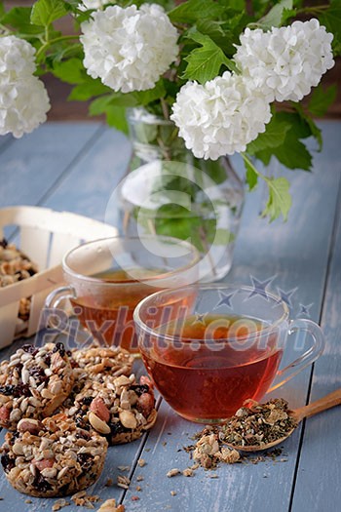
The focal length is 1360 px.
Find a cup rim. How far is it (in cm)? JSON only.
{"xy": [209, 287], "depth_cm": 94.2}
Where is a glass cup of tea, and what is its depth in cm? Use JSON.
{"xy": [219, 346], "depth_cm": 86.3}
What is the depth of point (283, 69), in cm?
89.5
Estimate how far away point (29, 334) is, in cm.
102.2
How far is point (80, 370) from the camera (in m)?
0.919
